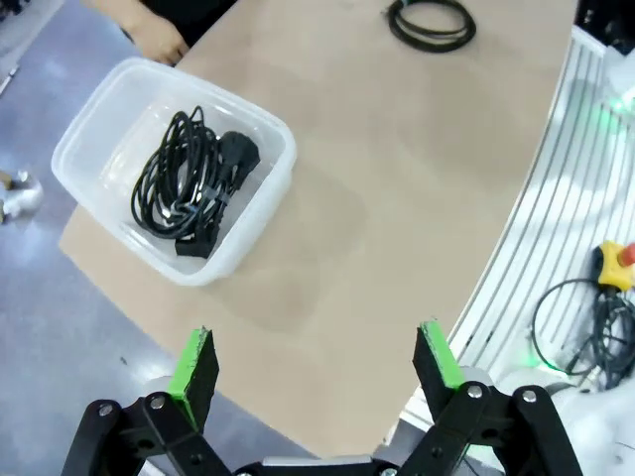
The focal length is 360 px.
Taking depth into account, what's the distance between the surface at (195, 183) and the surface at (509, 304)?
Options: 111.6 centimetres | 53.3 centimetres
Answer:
53.3 centimetres
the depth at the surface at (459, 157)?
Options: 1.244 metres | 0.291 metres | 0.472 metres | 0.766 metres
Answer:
0.472 metres
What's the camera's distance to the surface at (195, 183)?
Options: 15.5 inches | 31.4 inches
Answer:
15.5 inches
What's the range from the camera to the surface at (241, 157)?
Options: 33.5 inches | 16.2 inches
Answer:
16.2 inches
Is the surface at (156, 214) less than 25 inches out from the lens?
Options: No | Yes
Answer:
Yes
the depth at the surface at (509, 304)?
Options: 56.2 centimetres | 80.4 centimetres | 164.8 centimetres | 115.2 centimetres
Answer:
56.2 centimetres
